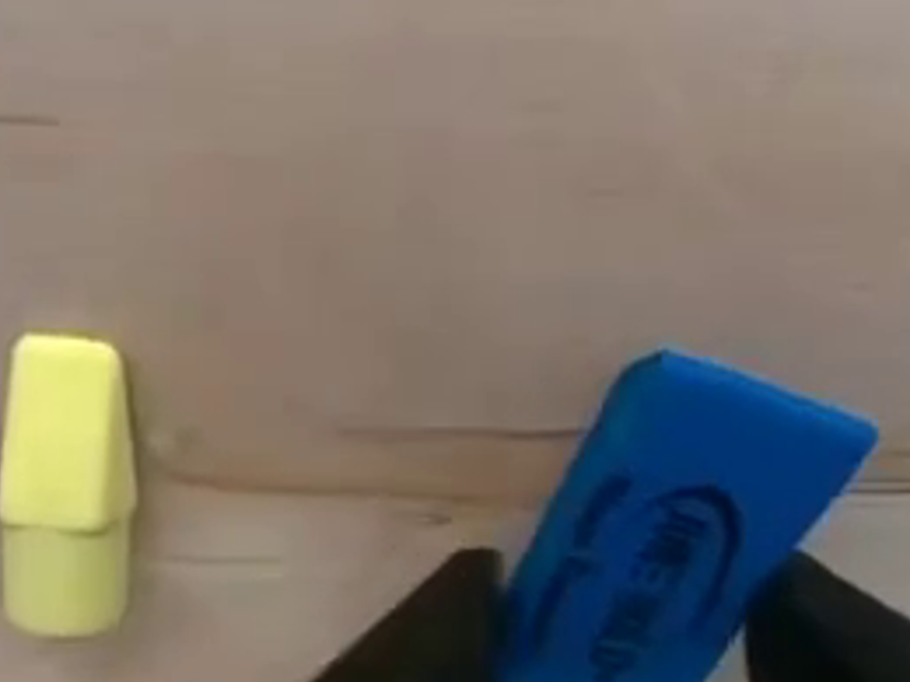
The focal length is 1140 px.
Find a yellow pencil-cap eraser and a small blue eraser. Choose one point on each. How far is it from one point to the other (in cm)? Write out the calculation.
Yellow pencil-cap eraser: pixel (64, 480), depth: about 9.7 cm
Small blue eraser: pixel (666, 547), depth: about 9.5 cm
Difference in the image plane: about 5.2 cm
Depth difference = 9.7 - 9.5 = 0.2 cm
Straight-line distance = sqrt(difference in the image plane^2 + depth difference^2) = sqrt(5.2^2 + 0.2^2) = 5.2 cm
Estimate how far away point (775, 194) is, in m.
0.085
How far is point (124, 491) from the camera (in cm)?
9.9
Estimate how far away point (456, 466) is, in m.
0.099
